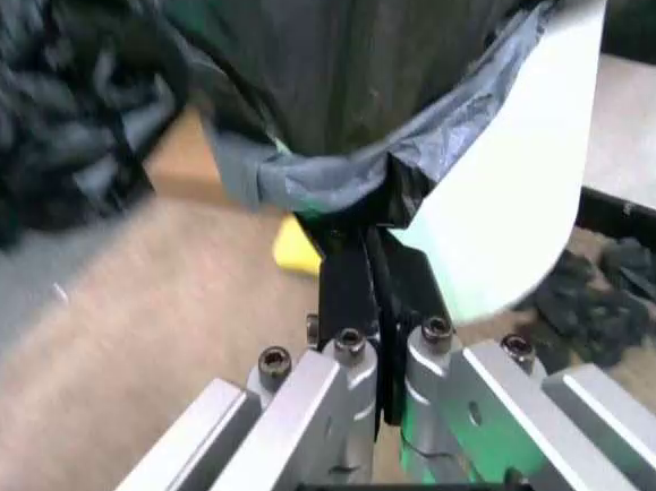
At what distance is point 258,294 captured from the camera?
56.0 cm

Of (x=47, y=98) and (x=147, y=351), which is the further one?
(x=47, y=98)

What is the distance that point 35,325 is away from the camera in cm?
57.5

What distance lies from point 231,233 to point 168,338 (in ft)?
0.55

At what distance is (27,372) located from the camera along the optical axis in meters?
0.53

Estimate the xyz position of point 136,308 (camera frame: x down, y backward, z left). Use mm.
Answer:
(73, -570, 300)

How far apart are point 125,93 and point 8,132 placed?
205 millimetres

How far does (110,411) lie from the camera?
0.48 m

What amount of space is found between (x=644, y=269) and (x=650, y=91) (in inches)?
6.96

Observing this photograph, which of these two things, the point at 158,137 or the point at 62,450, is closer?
the point at 62,450

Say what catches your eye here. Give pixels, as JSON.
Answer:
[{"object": "round white plastic trash bin", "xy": [510, 179]}]

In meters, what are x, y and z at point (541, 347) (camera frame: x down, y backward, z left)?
(0.094, -0.450, -0.261)

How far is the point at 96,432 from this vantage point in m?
0.47

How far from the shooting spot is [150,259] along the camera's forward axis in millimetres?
621

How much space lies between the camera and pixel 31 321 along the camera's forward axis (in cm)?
58.0

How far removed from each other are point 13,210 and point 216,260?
17.29 inches

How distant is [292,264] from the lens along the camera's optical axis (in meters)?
0.57
